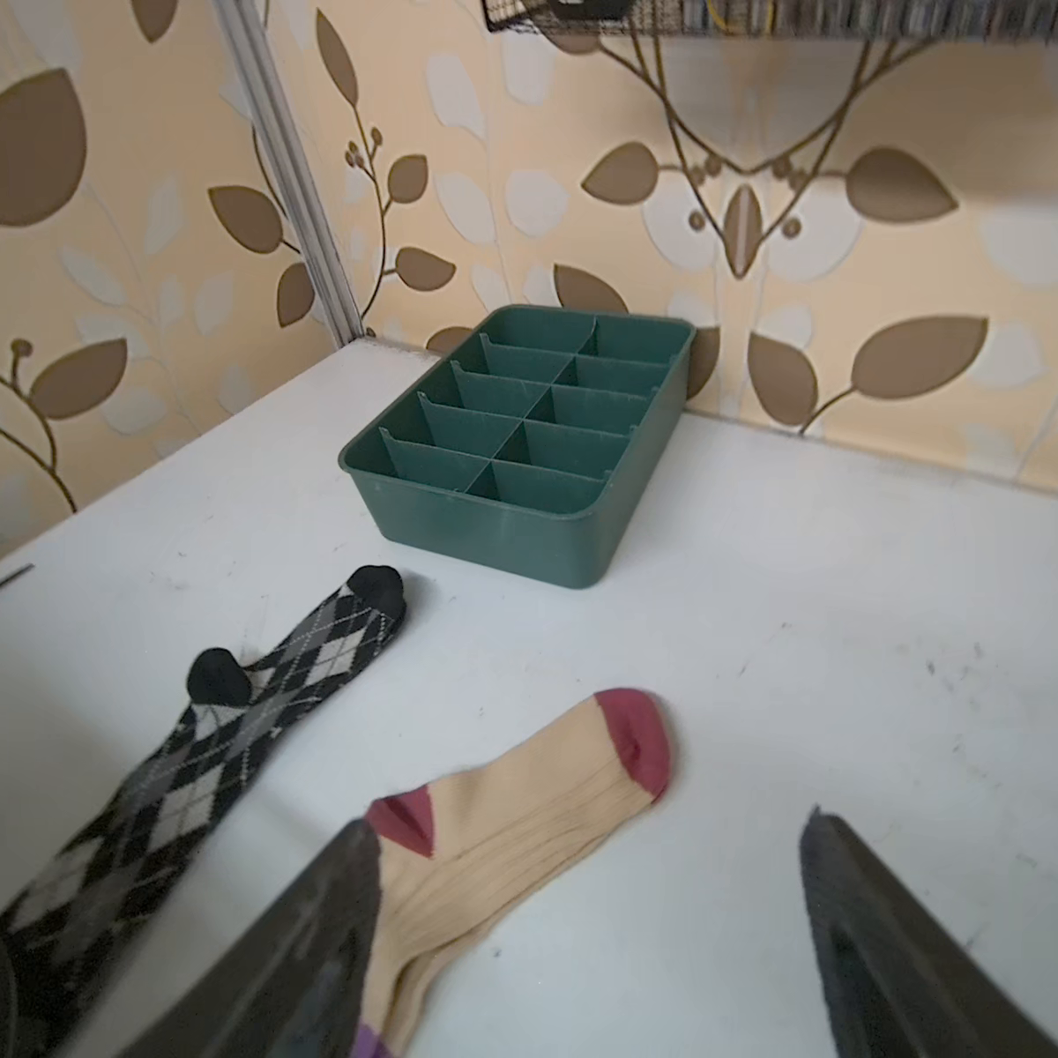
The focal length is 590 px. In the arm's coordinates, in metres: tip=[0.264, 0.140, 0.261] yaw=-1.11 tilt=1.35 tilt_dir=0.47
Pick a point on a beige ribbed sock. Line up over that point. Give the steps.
Beige ribbed sock: at (530, 825)
Going straight down, the gripper lands: below the picture
Offset right in the picture: about -0.049 m
Offset up in the picture: about 0.117 m
Picture right, in the arm's axes = (cos(yaw), sin(yaw)) = (cos(-1.11), sin(-1.11)) = (0.445, -0.896)
Picture up, in the arm's axes = (-sin(yaw), cos(yaw)) = (0.896, 0.445)
Move = offset right * picture right + offset up * picture up = -0.049 * (0.445, -0.896) + 0.117 * (0.896, 0.445) = (0.083, 0.096) m
New position = tip + move = (0.264, 0.140) + (0.083, 0.096) = (0.347, 0.236) m
Distance to move = sqrt(0.083^2 + 0.096^2) = 0.127 m
Already lined up (within 0.02 m)? 0.127 >= 0.02, so no
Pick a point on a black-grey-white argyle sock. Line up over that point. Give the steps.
Black-grey-white argyle sock: at (237, 733)
Going straight down, the gripper lands: below the picture
Offset right in the picture: about -0.251 m
Offset up in the picture: about 0.180 m
Picture right, in the arm's axes = (cos(yaw), sin(yaw)) = (cos(-1.11), sin(-1.11)) = (0.445, -0.896)
Picture up, in the arm's axes = (-sin(yaw), cos(yaw)) = (0.896, 0.445)
Move = offset right * picture right + offset up * picture up = -0.251 * (0.445, -0.896) + 0.180 * (0.896, 0.445) = (0.050, 0.305) m
New position = tip + move = (0.264, 0.140) + (0.050, 0.305) = (0.314, 0.445) m
Distance to move = sqrt(0.050^2 + 0.305^2) = 0.309 m
Already lined up (within 0.02 m)? 0.309 >= 0.02, so no
